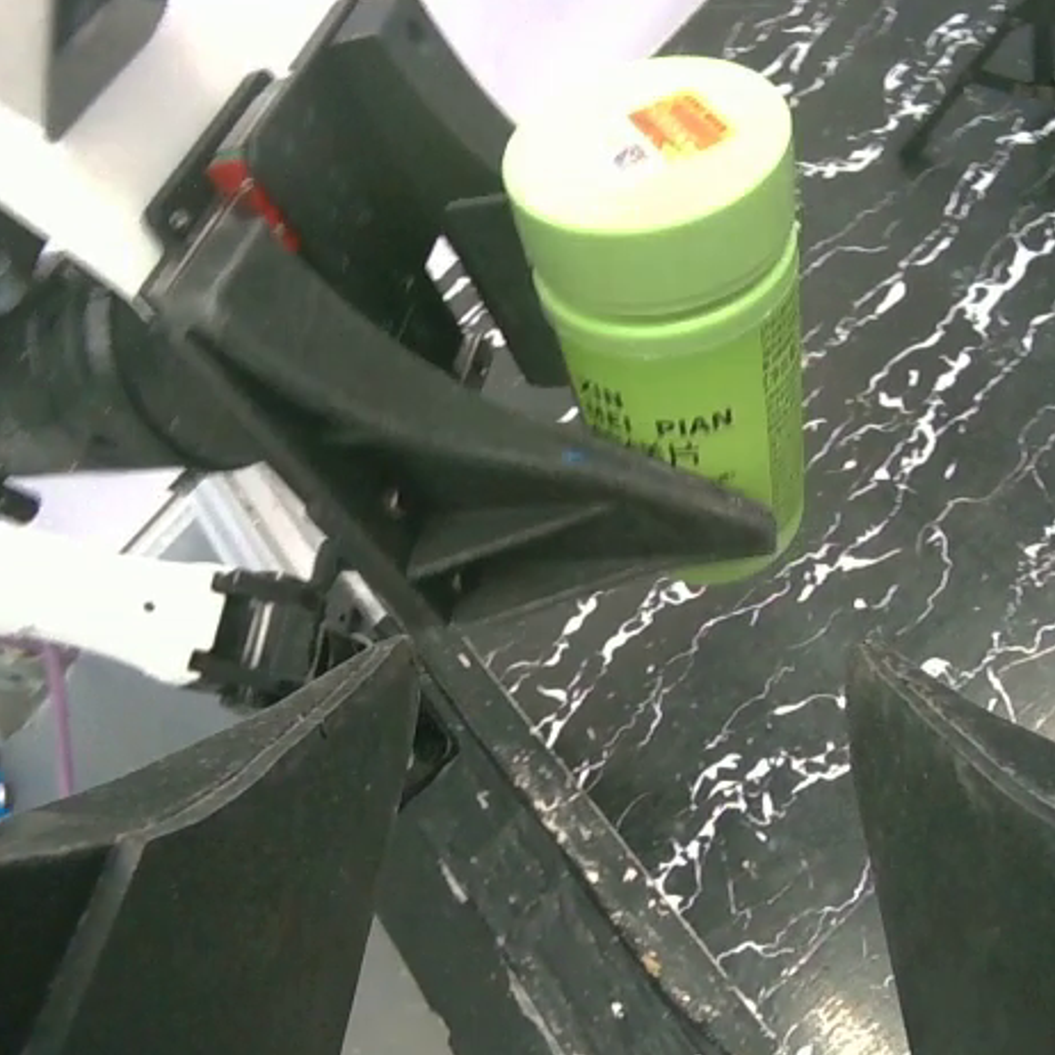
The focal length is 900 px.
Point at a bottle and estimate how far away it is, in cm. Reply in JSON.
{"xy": [651, 181], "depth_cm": 14.2}
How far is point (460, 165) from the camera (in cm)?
19.5
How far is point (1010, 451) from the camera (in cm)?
51.5
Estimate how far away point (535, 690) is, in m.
0.584
